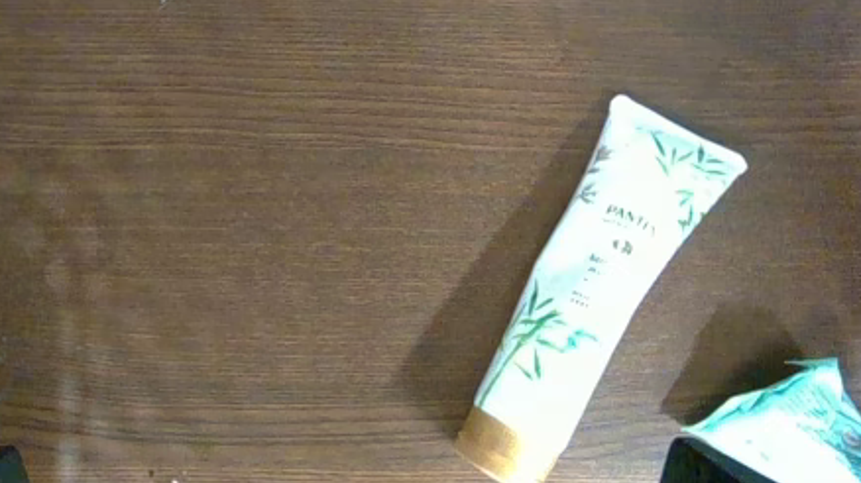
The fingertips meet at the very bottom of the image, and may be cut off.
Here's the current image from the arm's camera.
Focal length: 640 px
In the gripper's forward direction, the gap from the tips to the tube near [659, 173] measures 24.8 cm.
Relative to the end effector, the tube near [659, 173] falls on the right.
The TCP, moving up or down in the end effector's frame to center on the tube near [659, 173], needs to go 3.7 cm down.
